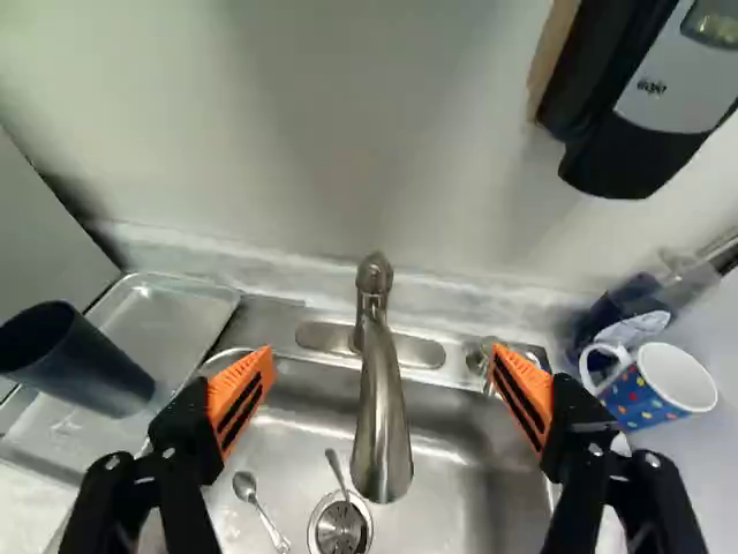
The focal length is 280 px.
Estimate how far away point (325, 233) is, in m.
0.46
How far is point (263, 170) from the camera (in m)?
0.39
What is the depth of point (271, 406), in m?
0.57
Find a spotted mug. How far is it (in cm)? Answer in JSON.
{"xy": [656, 392], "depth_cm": 30.6}
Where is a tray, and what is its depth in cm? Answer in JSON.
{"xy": [183, 306], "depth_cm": 50.8}
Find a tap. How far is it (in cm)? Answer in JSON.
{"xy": [381, 421], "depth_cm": 21.7}
